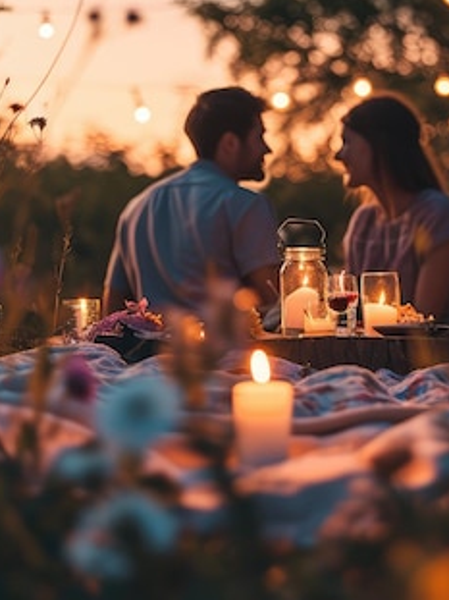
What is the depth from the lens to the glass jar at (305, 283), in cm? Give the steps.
Edge pixels: (297, 217), (299, 334)
Actual span across the view ≈ 36.8 cm
Apparent span = √((299 − 297)² + (334 − 217)²) = 117 px
Focal length ≈ 1660 px
Depth = focal length × actual span / apparent span = 1660 × 36.8 / 117 = 522.1 cm
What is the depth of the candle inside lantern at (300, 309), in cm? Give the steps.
Edge pixels: (311, 287), (282, 334)
Actual span across the view ≈ 17.0 cm
Apparent span = √((311 − 282)² + (334 − 287)²) = 55 px
Depth = focal length × actual span / apparent span = 1660 × 17.0 / 55 = 513.1 cm
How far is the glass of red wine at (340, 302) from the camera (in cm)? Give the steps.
Edge pixels: (343, 270), (343, 334)
Actual span across the view ≈ 19.7 cm
Apparent span = 334 − 270 = 64 px
Depth = focal length × actual span / apparent span = 1660 × 19.7 / 64 = 511.0 cm
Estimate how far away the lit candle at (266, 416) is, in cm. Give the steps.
Edge pixels: (259, 349), (259, 466)
Actual span across the view ≈ 17.1 cm
Apparent span = 466 − 349 = 117 px
Depth = focal length × actual span / apparent span = 1660 × 17.1 / 117 = 242.6 cm
